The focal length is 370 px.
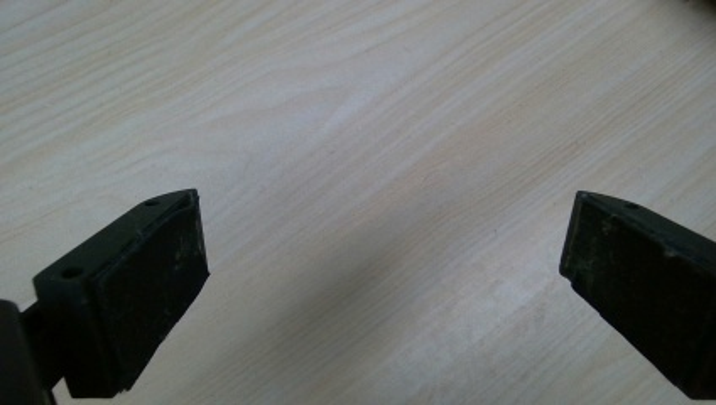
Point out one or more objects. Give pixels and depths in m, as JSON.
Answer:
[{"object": "pale wood-grain table", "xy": [363, 125], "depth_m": 0.179}]

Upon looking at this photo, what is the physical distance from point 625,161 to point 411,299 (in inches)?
5.26

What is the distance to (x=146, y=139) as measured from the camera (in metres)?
0.169

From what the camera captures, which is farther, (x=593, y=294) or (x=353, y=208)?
(x=353, y=208)

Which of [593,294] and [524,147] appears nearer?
[593,294]

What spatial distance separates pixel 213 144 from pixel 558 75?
182 millimetres

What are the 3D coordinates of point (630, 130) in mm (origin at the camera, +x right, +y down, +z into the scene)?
(145, -38, 191)

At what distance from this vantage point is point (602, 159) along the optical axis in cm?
18.6

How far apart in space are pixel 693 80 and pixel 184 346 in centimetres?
29.3

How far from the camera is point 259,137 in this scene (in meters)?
0.174

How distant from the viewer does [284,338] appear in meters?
0.153

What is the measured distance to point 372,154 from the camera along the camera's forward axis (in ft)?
0.578

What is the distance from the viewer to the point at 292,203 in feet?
0.549

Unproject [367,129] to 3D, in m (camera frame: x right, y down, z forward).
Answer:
(0.005, -0.036, 0.179)

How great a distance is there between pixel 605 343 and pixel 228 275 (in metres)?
0.171

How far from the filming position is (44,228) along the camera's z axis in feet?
0.513

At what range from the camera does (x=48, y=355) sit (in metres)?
0.058

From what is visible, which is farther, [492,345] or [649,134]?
[649,134]
